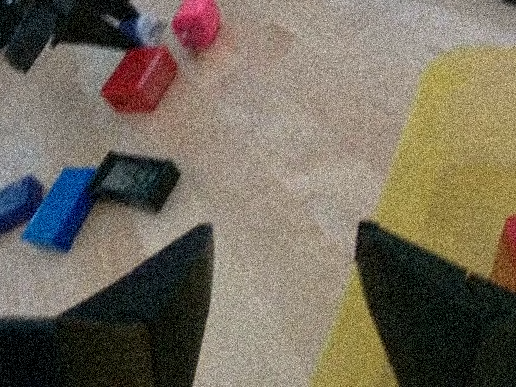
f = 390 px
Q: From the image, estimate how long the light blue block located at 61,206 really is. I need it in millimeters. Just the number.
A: 64
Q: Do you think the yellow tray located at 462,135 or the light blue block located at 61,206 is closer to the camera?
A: yellow tray
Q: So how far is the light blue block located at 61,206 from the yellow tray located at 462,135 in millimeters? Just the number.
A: 255
